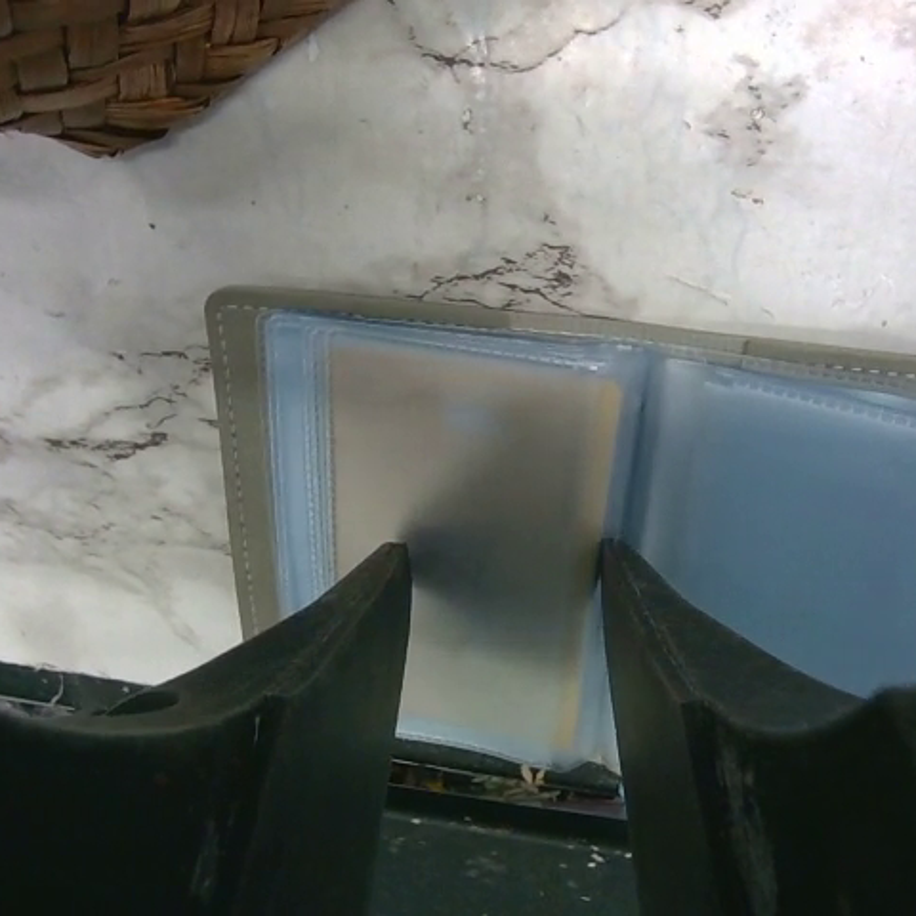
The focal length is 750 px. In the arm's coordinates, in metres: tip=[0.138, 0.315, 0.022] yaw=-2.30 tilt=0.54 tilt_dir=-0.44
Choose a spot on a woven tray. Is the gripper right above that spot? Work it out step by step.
Woven tray: at (75, 67)
Spot straight below the gripper: (507, 560)
Gap right in the picture ≈ -0.050 m
Gap up in the picture ≈ 0.085 m
Picture right, in the arm's axes = (cos(yaw), sin(yaw)) = (cos(-2.30), sin(-2.30)) = (-0.666, -0.746)
Picture up, in the arm's axes = (-sin(yaw), cos(yaw)) = (0.746, -0.666)
Move = gap right × picture right + gap up × picture up = -0.050 × (-0.666, -0.746) + 0.085 × (0.746, -0.666) = (0.097, -0.019) m
New position = tip + move = (0.138, 0.315) + (0.097, -0.019) = (0.235, 0.296) m
Distance to move = √(0.097² + (-0.019)²) = 0.099 m
Lined up (within 0.02 m)? 0.099 ≥ 0.02, so no
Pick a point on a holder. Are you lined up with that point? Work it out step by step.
Holder: at (838, 535)
Spot straight below the gripper: (507, 560)
Gap right in the picture ≈ 0.062 m
Gap up in the picture ≈ 0.011 m
Picture right, in the arm's axes = (cos(yaw), sin(yaw)) = (cos(-2.30), sin(-2.30)) = (-0.666, -0.746)
Picture up, in the arm's axes = (-sin(yaw), cos(yaw)) = (0.746, -0.666)
Move = gap right × picture right + gap up × picture up = 0.062 × (-0.666, -0.746) + 0.011 × (0.746, -0.666) = (-0.033, -0.054) m
New position = tip + move = (0.138, 0.315) + (-0.033, -0.054) = (0.105, 0.261) m
Distance to move = √((-0.033)² + (-0.054)²) = 0.063 m
Lined up (within 0.02 m)? 0.063 ≥ 0.02, so no
